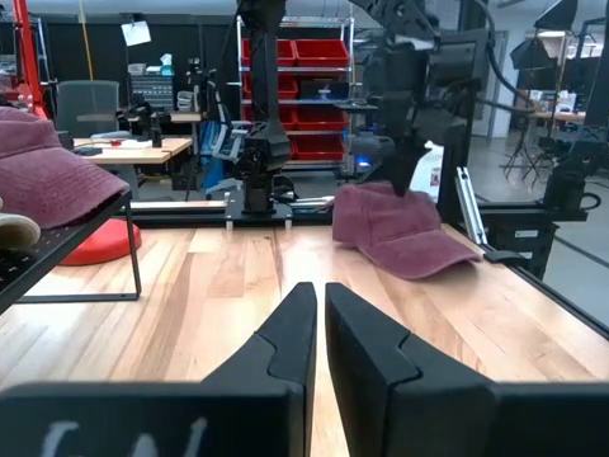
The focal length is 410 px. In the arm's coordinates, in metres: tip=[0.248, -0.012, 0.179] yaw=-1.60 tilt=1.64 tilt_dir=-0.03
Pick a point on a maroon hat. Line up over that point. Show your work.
Maroon hat: at (51, 185)
Where the gripper would land: below the image
Offset right in the image ≈ -0.208 m
Offset up in the image ≈ 0.241 m
Image right, in the arm's axes = (cos(yaw), sin(yaw)) = (cos(-1.60), sin(-1.60)) = (-0.029, -1.000)
Image up, in the arm's axes = (-sin(yaw), cos(yaw)) = (1.000, -0.029)
Move = offset right × image right + offset up × image up = -0.208 × (-0.029, -1.000) + 0.241 × (1.000, -0.029) = (0.247, 0.201) m
Target = tip + move = (0.248, -0.012) + (0.247, 0.201) = (0.495, 0.189) m
Distance to move = √(0.247² + 0.201²) = 0.318 m
Lined up before moving (within 0.02 m)? 0.318 ≥ 0.02, so no
